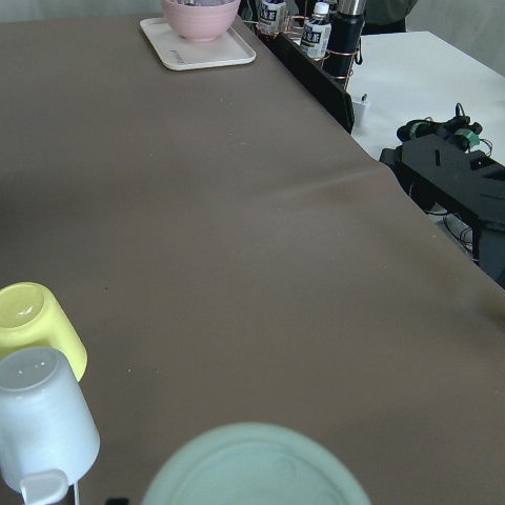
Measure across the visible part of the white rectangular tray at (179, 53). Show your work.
Physical size ~ 26.0 cm
Edge pixels: (149, 41), (254, 56)
Size in pixels = sqrt((254 - 149)**2 + (56 - 41)**2) = 106 px
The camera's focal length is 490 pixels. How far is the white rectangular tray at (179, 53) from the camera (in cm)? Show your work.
Distance from the camera = focal length * physical size / size in pixels = 490 * 26.0 / 106 = 120.2 cm
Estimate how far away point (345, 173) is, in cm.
80.3
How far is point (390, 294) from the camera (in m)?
0.611
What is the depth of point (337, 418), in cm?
48.8
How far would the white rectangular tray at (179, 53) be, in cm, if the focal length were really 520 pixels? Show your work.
Distance from the camera = focal length * physical size / size in pixels = 520 * 26.0 / 106 = 127.5 cm
